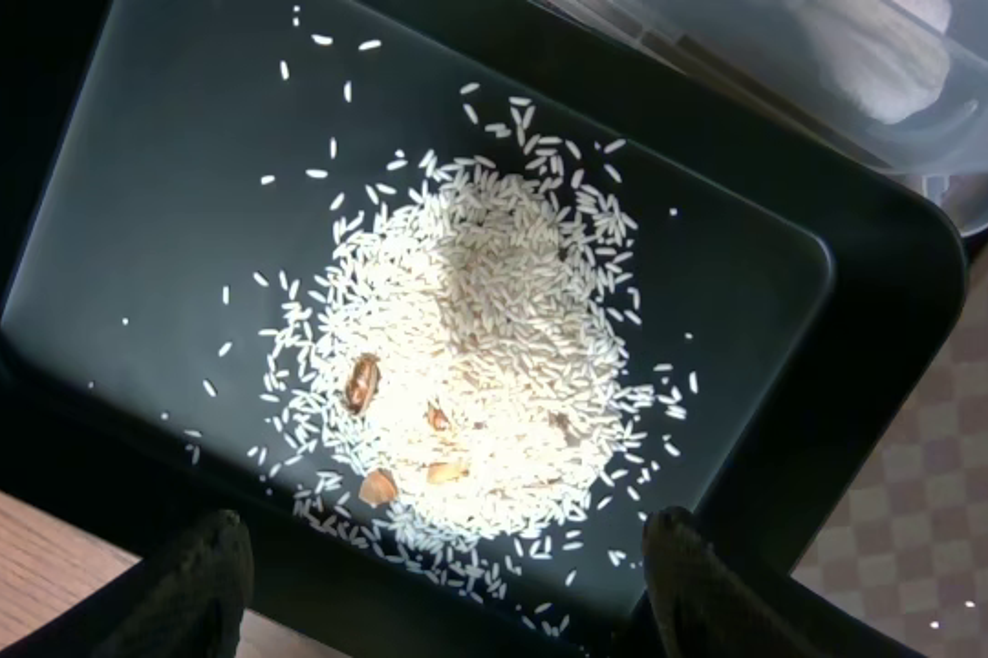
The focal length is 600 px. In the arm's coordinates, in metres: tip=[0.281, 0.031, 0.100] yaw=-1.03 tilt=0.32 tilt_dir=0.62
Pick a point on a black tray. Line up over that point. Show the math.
Black tray: at (800, 267)
Going straight down, the gripper lands at: (446, 388)
Error right in the picture: about 0.115 m
Error up in the picture: about 0.042 m
Picture right, in the arm's axes = (cos(yaw), sin(yaw)) = (cos(-1.03), sin(-1.03)) = (0.515, -0.857)
Picture up, in the arm's axes = (-sin(yaw), cos(yaw)) = (0.857, 0.515)
Move = error right * picture right + error up * picture up = 0.115 * (0.515, -0.857) + 0.042 * (0.857, 0.515) = (0.095, -0.077) m
New position = tip + move = (0.281, 0.031) + (0.095, -0.077) = (0.376, -0.046) m
Distance to move = sqrt(0.095^2 + (-0.077)^2) = 0.122 m
Lined up before the move (within 0.02 m)? 0.122 >= 0.02, so no
